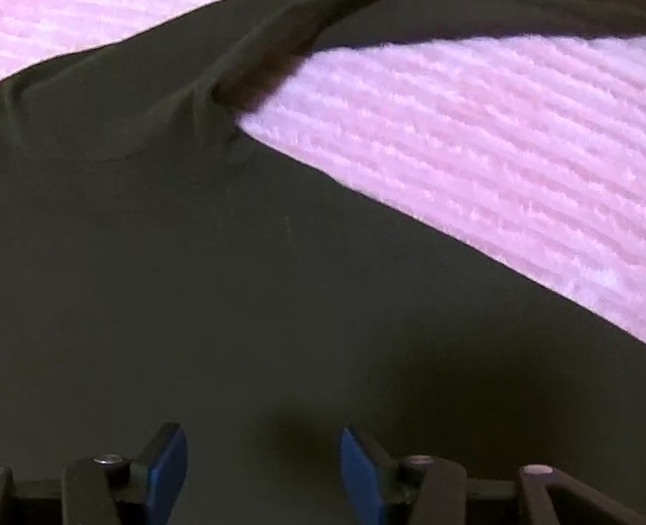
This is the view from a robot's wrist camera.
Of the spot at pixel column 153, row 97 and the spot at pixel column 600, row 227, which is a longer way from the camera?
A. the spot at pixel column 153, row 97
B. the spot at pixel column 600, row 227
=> A. the spot at pixel column 153, row 97
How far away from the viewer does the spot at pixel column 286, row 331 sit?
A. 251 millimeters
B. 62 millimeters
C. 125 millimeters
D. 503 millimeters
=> A. 251 millimeters
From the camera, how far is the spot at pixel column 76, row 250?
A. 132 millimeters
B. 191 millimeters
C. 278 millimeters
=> C. 278 millimeters
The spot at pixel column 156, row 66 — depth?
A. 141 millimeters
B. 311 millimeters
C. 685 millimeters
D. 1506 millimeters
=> B. 311 millimeters
